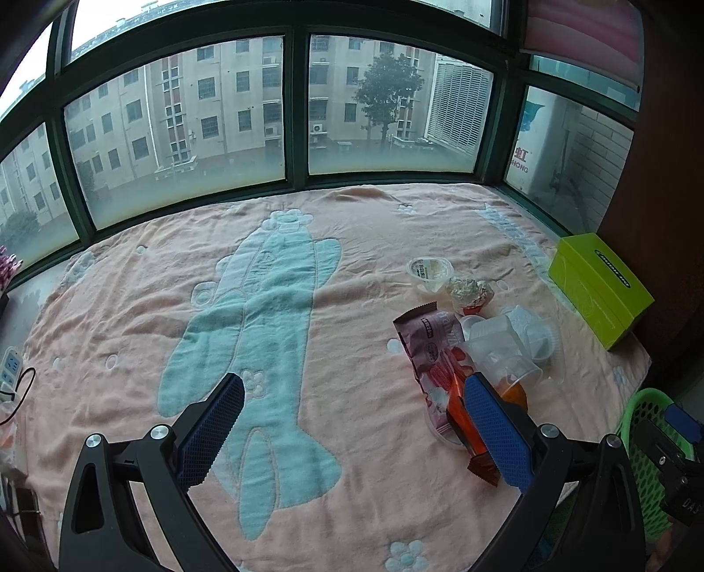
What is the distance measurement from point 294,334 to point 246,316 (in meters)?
0.07

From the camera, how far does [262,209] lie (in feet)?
1.75

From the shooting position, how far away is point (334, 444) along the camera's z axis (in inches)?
9.07

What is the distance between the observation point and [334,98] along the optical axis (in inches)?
20.00

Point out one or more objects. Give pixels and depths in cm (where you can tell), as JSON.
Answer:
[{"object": "white power strip", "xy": [9, 368]}, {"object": "pink snack wrapper", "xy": [429, 339], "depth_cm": 26.4}, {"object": "small pudding cup", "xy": [429, 267], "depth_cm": 38.3}]

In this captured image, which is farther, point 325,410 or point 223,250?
point 223,250

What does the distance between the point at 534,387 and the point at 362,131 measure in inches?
26.02

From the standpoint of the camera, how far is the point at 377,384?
0.915ft

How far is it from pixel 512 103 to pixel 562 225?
411 millimetres

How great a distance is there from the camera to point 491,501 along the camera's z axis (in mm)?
180

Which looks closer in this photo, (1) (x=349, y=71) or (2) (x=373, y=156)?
(1) (x=349, y=71)

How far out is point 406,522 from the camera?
0.17 meters

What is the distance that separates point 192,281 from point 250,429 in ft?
0.85

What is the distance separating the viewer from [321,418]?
0.815 feet

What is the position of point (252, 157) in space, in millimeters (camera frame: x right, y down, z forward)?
(-238, -340, 556)

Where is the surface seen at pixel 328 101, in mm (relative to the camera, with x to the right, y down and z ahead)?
(-53, -462, 510)

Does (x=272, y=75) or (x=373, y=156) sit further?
(x=373, y=156)

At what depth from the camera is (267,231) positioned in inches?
18.95
